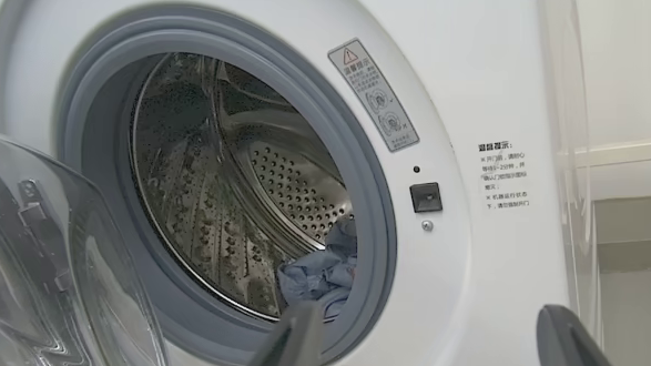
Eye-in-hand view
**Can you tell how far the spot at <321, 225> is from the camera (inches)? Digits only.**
31.3

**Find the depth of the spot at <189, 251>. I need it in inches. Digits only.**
28.2

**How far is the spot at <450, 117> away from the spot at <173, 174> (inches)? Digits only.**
18.6

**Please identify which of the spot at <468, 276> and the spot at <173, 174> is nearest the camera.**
spot at <468, 276>

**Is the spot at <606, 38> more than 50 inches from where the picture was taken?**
No.

